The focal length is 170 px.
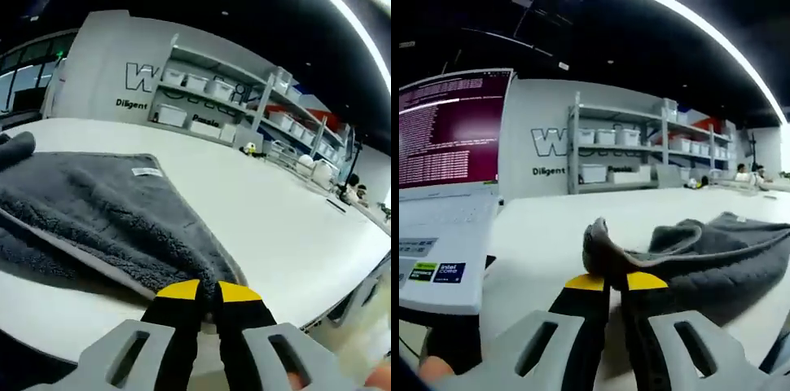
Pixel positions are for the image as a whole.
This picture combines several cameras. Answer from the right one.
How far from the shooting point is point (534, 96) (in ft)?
8.00

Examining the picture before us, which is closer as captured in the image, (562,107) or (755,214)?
(755,214)

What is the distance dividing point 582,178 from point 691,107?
362.7 cm

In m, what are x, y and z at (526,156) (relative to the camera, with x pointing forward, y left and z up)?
(2.527, 1.078, 0.611)

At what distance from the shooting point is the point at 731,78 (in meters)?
2.02

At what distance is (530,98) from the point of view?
2418mm

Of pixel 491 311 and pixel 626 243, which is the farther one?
pixel 626 243

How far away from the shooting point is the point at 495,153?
0.810 feet

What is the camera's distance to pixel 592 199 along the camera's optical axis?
1003 millimetres

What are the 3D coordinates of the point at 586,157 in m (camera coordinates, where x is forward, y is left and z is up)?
(2.885, 0.151, 0.638)

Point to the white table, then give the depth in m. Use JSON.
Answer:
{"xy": [546, 225], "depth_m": 0.537}

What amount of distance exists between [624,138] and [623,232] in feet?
7.30

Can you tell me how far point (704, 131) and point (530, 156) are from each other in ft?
11.59

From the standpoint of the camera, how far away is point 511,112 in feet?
7.59

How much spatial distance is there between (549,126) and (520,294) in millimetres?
2790

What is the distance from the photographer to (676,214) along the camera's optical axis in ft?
1.98

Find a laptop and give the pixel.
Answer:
(427, 203)

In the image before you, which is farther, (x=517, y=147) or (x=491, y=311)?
(x=517, y=147)

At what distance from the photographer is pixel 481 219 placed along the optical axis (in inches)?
6.07

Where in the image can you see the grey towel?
[708,256]
